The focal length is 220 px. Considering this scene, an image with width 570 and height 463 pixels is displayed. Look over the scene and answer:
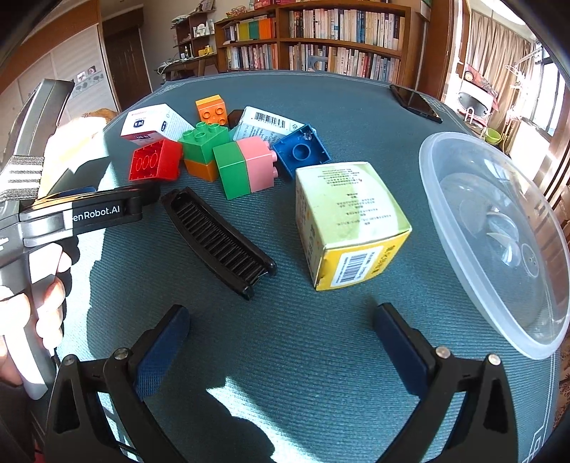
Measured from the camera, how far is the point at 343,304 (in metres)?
0.111

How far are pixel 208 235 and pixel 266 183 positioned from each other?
60 millimetres

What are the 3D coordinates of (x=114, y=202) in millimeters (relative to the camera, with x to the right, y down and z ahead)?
(-102, -26, 104)

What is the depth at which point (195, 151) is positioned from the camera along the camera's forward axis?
0.493ft

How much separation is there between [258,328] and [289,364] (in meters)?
0.024

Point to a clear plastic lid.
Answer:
(499, 235)

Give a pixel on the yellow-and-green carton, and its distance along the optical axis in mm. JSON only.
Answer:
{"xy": [347, 221], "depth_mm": 86}

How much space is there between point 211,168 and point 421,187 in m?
0.178

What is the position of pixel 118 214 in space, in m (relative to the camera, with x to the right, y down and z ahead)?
(-0.100, -0.018, 0.108)

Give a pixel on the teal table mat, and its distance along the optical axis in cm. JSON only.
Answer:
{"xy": [321, 356], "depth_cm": 9.7}

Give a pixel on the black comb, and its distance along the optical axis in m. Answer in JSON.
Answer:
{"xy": [219, 237], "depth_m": 0.125}

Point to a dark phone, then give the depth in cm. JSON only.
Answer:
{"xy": [415, 100], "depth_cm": 29.2}

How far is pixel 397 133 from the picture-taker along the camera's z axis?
211 millimetres

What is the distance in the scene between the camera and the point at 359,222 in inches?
3.39

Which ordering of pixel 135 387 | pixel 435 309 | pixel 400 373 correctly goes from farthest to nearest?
pixel 435 309
pixel 400 373
pixel 135 387

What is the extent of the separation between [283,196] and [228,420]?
0.146 m

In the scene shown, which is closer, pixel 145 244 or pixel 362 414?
pixel 362 414

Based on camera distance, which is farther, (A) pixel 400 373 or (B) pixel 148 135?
(B) pixel 148 135

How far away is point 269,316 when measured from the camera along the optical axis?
109mm

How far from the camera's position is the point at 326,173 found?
10.4 centimetres

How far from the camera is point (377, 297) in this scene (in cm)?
11.1

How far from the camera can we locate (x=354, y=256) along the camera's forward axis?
0.089 m
